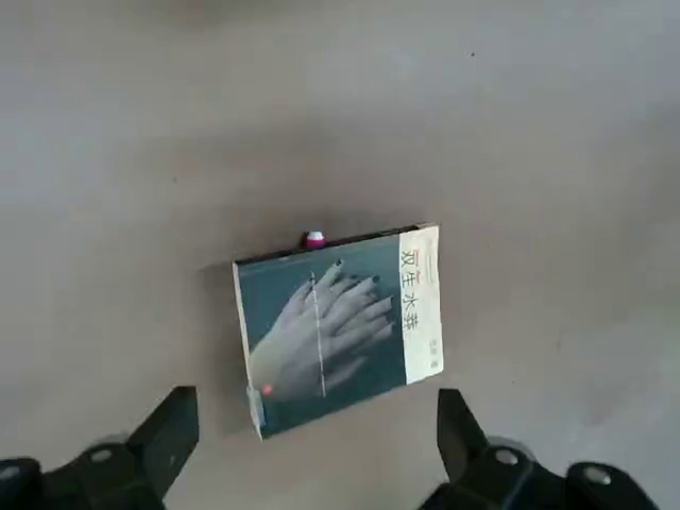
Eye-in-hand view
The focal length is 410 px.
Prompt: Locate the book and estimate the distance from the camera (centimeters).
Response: (335, 327), 38.2 centimetres

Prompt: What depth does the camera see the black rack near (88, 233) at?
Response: black rack not visible

